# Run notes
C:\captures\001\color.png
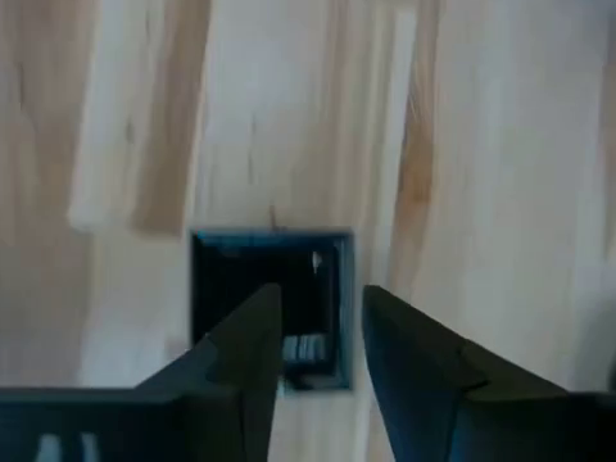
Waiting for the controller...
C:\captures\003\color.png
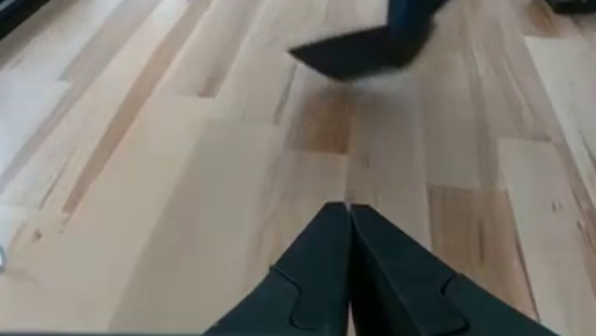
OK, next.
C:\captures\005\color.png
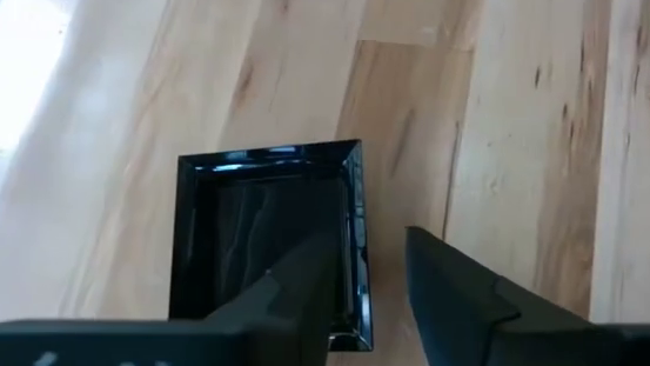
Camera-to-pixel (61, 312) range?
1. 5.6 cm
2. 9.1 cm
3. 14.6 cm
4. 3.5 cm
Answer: 3. 14.6 cm
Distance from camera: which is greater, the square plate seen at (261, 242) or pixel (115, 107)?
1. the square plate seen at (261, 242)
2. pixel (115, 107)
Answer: 2. pixel (115, 107)
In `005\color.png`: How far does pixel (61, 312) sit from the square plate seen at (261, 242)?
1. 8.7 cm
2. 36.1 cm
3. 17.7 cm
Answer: 1. 8.7 cm
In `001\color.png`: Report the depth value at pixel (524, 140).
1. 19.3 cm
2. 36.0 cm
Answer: 1. 19.3 cm
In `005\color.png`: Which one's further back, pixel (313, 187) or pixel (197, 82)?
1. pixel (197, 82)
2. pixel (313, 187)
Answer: 1. pixel (197, 82)
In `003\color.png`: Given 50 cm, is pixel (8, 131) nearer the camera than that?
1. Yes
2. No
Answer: 1. Yes
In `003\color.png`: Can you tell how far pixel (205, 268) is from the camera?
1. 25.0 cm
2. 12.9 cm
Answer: 1. 25.0 cm
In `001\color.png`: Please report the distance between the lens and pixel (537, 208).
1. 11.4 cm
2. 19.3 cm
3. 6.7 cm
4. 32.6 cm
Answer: 2. 19.3 cm
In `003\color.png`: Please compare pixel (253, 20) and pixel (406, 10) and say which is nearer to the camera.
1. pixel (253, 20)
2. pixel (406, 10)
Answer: 2. pixel (406, 10)
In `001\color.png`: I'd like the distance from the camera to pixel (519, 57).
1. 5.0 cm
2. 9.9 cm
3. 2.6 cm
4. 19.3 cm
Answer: 4. 19.3 cm
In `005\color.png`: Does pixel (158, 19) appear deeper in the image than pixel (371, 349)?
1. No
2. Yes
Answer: 2. Yes
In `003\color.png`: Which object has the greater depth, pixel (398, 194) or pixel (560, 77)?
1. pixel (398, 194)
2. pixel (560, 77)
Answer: 2. pixel (560, 77)
